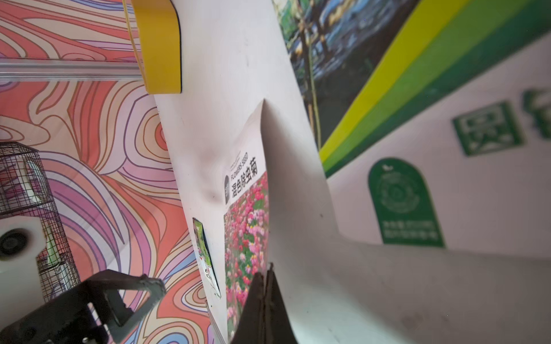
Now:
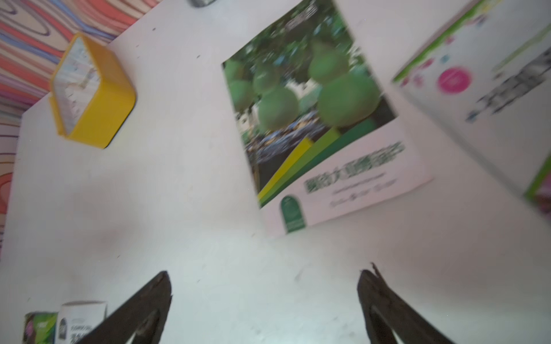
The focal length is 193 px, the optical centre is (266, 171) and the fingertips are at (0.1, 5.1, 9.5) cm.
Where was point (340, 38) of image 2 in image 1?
out of view
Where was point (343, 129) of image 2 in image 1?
out of view
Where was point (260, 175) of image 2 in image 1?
[320, 112]
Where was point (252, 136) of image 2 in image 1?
[301, 14]
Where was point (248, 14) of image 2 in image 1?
out of view
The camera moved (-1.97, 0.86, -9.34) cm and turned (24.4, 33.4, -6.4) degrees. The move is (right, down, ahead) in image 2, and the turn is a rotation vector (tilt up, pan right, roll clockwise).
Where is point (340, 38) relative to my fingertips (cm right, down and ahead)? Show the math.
Same point in image 1: out of view, so can't triangulate
Depth ≈ 16.5 cm
Right of the camera ≈ 6.3 cm
Down from the camera ≈ -10.7 cm
Offset = (right, down, depth) - fingertips = (6.3, -10.7, 16.5) - (0.1, 5.1, 9.5) = (6.2, -15.8, 7.0) cm
Would closing now pinch that exact spot? no
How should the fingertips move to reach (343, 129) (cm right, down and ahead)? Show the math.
Same point in image 1: out of view, so can't triangulate
Depth ≈ 15.2 cm
Right of the camera ≈ 6.1 cm
Down from the camera ≈ -3.1 cm
Offset = (right, down, depth) - fingertips = (6.1, -3.1, 15.2) - (0.1, 5.1, 9.5) = (6.0, -8.2, 5.7) cm
Would closing now pinch that exact spot? no
